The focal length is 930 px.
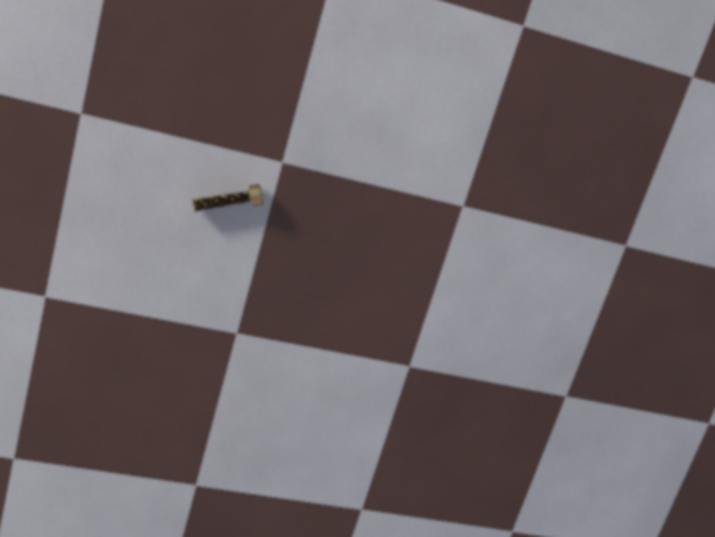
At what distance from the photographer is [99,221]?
0.883 feet

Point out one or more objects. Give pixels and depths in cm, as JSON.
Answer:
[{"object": "bolt", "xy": [230, 198], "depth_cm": 26.7}]

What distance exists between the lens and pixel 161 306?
0.282m

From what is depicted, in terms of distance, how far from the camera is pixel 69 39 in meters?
0.249

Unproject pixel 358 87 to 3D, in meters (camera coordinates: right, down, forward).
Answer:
(0.000, -0.051, 0.262)

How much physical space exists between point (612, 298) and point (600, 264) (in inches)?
0.52

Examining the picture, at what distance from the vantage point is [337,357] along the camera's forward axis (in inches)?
11.63

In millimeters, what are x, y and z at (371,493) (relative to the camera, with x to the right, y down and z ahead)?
(5, 76, 317)

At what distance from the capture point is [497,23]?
0.851 feet

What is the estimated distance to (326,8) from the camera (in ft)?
0.829

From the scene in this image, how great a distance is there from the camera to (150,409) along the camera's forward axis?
29.5 centimetres

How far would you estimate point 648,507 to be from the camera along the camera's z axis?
0.334 m
